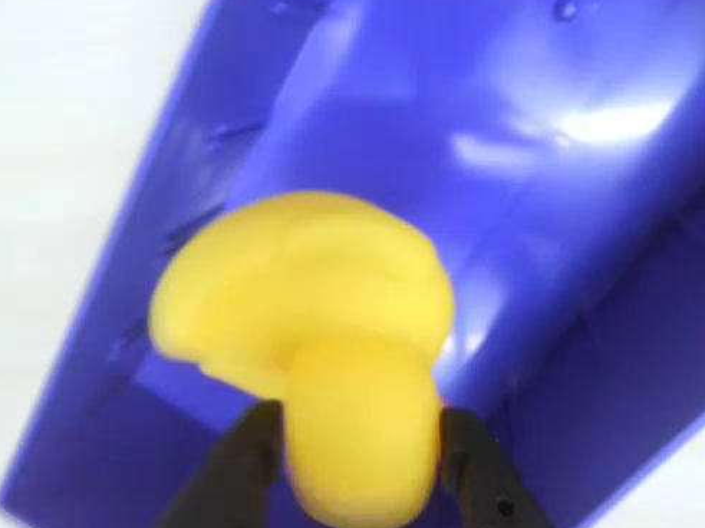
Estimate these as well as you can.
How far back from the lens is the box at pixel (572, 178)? 15.9 cm.
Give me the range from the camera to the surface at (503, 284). 16.7 cm.
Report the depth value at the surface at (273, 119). 16.5 cm.
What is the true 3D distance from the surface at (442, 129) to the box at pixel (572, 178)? 4.3 cm.
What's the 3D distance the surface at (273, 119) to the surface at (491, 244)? 8.3 cm.
